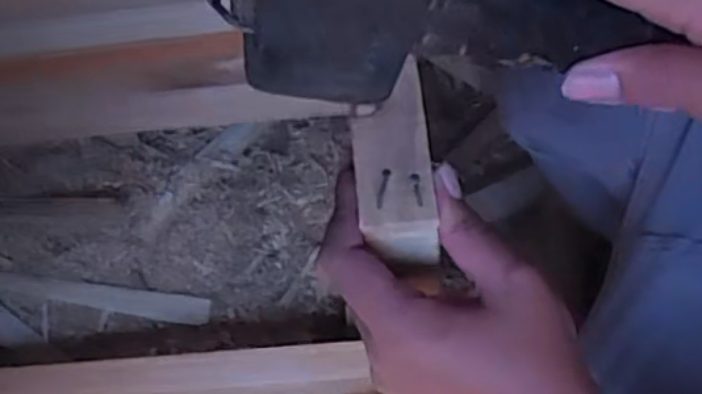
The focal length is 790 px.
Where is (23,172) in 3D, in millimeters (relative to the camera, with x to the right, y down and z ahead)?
(-334, -25, 803)

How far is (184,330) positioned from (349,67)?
52.8 cm

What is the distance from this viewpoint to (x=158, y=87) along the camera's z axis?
0.711 m

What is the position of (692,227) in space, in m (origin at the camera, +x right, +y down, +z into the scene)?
(0.200, 0.018, 0.469)

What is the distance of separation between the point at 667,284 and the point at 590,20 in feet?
0.791

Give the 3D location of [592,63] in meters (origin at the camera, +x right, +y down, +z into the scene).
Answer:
(0.086, -0.047, 0.285)

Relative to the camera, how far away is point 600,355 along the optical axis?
18.42 inches

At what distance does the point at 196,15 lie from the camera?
0.624 meters

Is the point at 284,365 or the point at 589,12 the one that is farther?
the point at 284,365

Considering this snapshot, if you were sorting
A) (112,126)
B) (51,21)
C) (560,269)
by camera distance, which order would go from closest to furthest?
1. (51,21)
2. (560,269)
3. (112,126)

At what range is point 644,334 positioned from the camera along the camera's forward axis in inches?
18.16

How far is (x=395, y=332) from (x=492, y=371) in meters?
0.047

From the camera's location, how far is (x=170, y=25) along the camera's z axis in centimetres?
63.2

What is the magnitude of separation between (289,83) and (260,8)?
3.1 cm

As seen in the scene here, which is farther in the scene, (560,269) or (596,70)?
(560,269)

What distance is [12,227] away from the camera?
77.5cm

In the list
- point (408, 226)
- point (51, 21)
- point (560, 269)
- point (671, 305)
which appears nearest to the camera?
point (408, 226)

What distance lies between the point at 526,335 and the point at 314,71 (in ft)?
0.532

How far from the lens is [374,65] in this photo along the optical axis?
10.87 inches

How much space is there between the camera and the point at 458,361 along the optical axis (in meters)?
0.360

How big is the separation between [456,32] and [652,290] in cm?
26.7

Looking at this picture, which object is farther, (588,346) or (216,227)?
(216,227)

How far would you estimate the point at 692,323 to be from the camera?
45.1 cm
